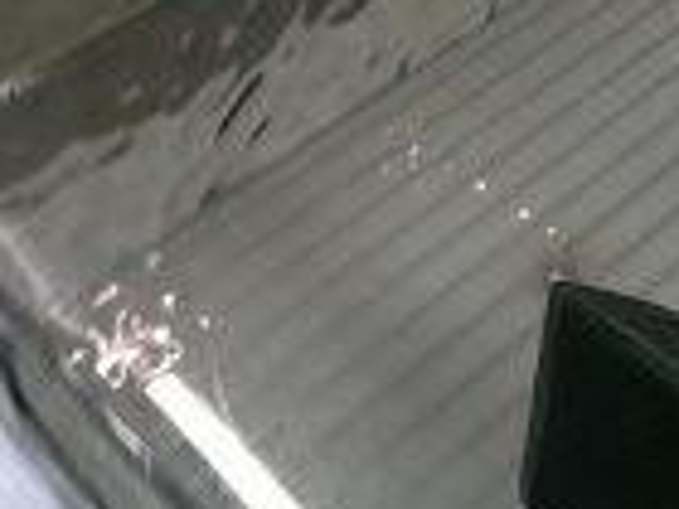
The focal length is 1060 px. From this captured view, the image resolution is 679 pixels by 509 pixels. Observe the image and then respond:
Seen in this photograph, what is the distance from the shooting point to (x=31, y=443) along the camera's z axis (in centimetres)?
21.5

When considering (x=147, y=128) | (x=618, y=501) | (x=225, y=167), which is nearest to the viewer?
(x=618, y=501)

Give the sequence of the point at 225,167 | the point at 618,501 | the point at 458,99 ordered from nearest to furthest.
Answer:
the point at 618,501 → the point at 225,167 → the point at 458,99

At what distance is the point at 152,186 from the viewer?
25.5cm

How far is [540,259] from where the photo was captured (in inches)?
11.01

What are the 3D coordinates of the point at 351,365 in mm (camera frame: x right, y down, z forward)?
(2, 26, 255)

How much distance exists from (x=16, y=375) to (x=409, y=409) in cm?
9.6

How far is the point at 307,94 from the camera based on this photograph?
283mm

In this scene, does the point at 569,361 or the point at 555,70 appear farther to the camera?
the point at 555,70

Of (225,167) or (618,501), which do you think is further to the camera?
(225,167)

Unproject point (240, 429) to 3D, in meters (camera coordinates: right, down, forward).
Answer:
(-0.023, 0.040, 0.242)

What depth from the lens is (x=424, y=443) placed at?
0.245m

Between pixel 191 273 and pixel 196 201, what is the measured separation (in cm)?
2.1

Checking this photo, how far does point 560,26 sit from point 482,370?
0.125 meters

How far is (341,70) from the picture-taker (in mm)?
288

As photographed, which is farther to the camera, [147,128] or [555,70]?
[555,70]

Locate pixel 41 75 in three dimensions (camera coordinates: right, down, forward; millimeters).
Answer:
(-58, -35, 201)

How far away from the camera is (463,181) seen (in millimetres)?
293

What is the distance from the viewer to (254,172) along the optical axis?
287mm

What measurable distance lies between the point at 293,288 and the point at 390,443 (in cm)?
4.7

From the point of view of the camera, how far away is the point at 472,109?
12.18 inches

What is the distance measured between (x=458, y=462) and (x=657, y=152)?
4.40 inches
